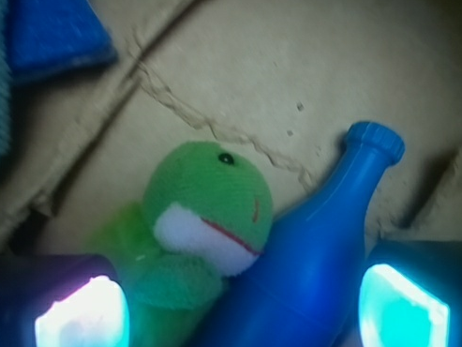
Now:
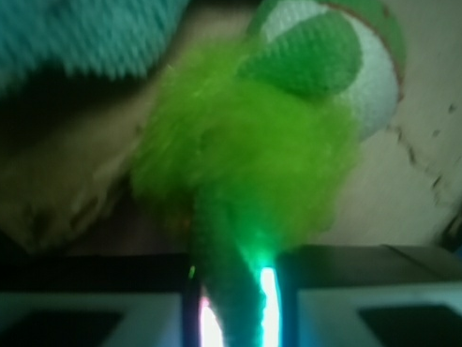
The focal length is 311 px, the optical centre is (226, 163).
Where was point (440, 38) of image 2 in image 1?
[273, 47]
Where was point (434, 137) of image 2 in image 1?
[288, 139]
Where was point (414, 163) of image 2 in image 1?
[276, 165]
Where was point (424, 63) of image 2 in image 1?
[262, 75]
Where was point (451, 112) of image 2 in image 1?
[300, 110]
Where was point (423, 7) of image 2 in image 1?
[248, 24]
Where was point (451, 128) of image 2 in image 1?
[303, 125]
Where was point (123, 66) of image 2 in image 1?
out of view
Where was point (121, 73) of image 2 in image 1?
out of view
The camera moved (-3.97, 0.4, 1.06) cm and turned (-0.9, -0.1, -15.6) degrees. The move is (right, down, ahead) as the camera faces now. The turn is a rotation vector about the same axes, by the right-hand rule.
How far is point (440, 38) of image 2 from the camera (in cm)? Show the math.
In image 1: (273, 47)
Lens distortion: too large to triangulate
Depth ≈ 8.9 cm
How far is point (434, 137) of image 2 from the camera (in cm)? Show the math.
In image 1: (288, 139)
Lens distortion: too large to triangulate
Depth ≈ 8.8 cm
